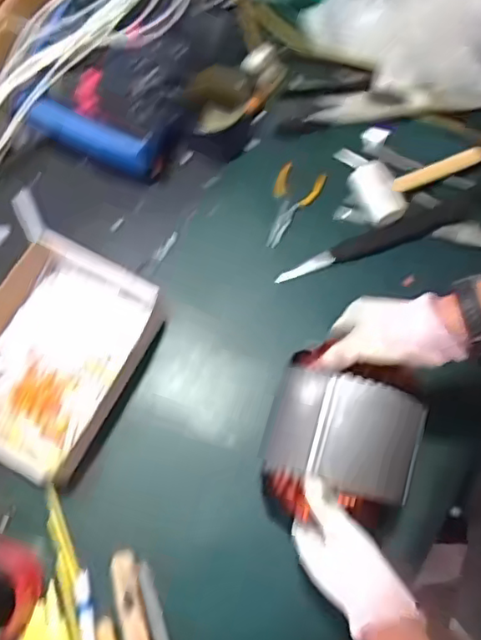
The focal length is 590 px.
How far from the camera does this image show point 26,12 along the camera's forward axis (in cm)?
88.0

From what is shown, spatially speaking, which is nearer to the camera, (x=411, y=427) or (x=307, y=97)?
(x=411, y=427)

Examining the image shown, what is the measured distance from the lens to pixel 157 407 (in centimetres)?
80.3

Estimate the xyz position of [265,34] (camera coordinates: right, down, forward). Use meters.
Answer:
(0.035, -0.408, 0.849)

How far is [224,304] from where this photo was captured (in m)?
0.80

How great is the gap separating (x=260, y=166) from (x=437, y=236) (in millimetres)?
257

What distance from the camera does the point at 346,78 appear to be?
83.9cm

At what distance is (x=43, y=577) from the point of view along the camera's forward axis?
0.67 meters

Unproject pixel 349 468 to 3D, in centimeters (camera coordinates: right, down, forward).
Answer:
(11.1, 15.2, 61.2)

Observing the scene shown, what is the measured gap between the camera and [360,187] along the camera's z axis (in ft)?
2.66

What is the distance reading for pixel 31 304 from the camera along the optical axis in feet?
2.46

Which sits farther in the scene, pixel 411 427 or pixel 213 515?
pixel 213 515

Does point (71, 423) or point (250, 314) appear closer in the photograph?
point (71, 423)

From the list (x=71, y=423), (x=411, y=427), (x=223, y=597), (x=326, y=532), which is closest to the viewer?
(x=326, y=532)

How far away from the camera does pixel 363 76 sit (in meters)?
0.83

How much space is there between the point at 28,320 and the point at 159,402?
0.20 m

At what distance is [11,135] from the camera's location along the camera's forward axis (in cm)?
78.1

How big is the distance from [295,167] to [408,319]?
371 mm

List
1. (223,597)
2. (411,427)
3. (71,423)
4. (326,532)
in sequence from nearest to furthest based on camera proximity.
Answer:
(326,532) → (411,427) → (71,423) → (223,597)

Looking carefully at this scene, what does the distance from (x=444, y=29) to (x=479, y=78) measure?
0.09 metres

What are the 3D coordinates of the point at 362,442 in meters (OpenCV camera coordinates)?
(0.124, 0.125, 0.611)

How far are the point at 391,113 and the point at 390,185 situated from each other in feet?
0.35

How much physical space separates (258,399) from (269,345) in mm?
80
